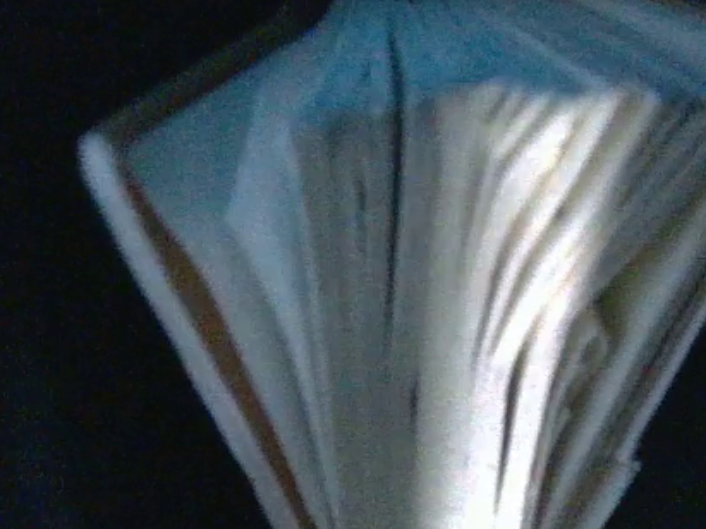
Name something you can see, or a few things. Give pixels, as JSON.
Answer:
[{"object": "open book", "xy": [456, 304]}]

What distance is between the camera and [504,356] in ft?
0.198

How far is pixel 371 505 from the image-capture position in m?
0.061

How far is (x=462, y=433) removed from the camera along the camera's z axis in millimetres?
60

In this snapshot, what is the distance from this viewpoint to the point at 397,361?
61 mm

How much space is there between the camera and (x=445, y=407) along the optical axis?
60 millimetres

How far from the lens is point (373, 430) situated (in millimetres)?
61

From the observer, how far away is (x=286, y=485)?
6.8cm

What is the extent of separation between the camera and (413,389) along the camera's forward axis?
0.061 metres

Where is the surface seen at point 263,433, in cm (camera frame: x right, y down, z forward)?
(-0.9, 1.7, 6.9)
